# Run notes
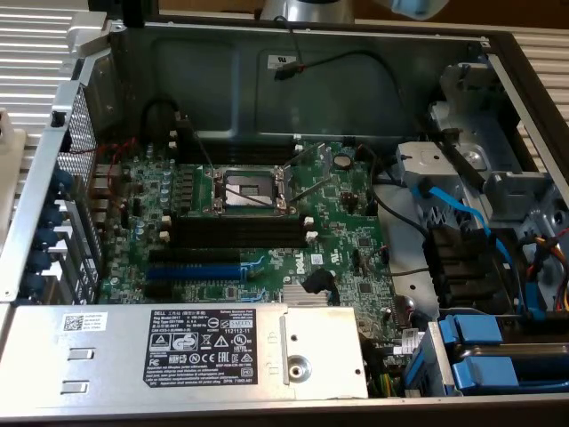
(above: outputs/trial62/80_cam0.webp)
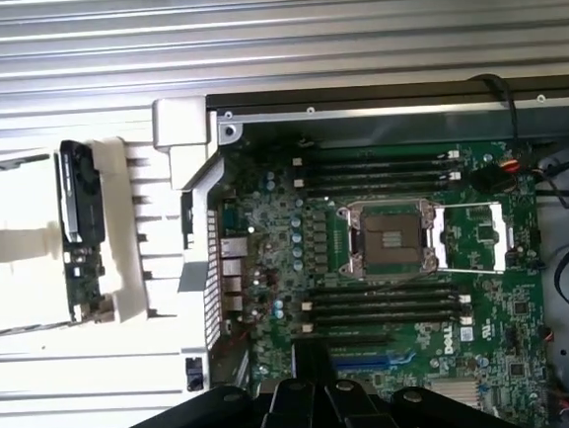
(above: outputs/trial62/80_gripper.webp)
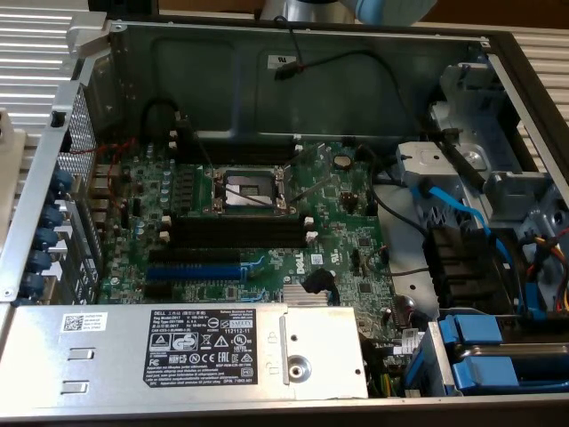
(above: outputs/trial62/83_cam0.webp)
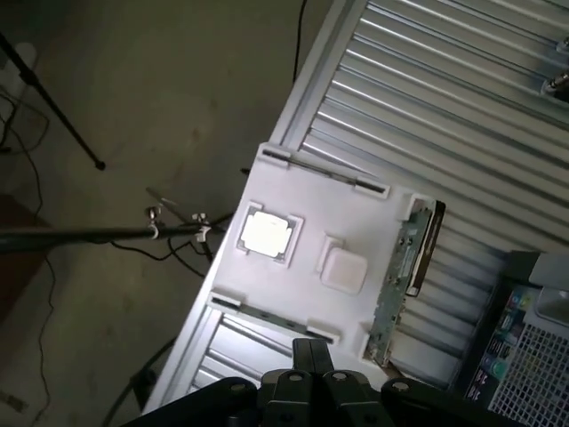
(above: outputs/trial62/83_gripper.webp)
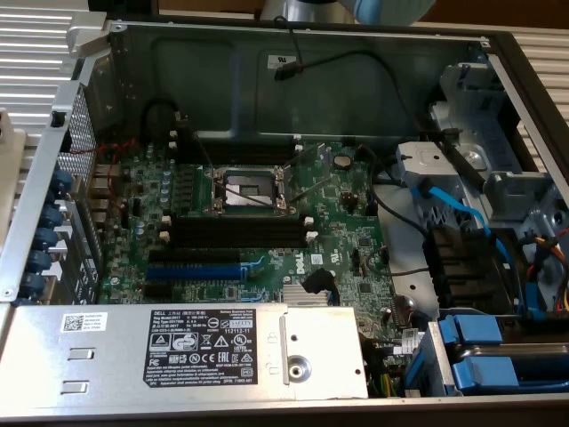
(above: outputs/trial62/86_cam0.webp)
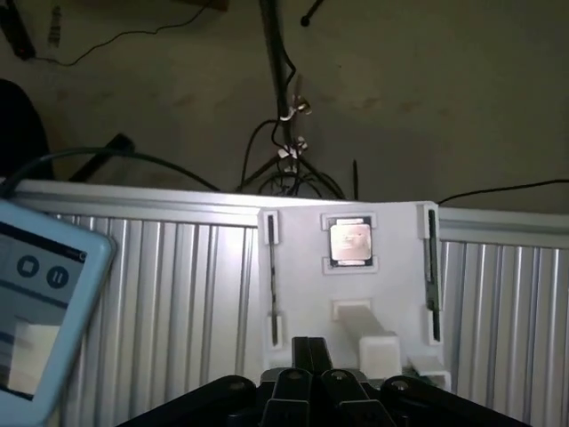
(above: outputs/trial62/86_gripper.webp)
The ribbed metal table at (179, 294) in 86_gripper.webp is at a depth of 0.397 metres.
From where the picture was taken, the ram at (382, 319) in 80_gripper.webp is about 0.377 metres away.
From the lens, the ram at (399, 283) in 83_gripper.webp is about 0.326 metres away.
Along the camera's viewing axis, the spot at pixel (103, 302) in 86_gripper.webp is 0.398 metres out.
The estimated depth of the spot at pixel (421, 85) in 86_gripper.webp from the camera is 1.250 metres.
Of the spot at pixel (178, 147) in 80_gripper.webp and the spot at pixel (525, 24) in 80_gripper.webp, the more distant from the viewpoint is the spot at pixel (525, 24) in 80_gripper.webp.
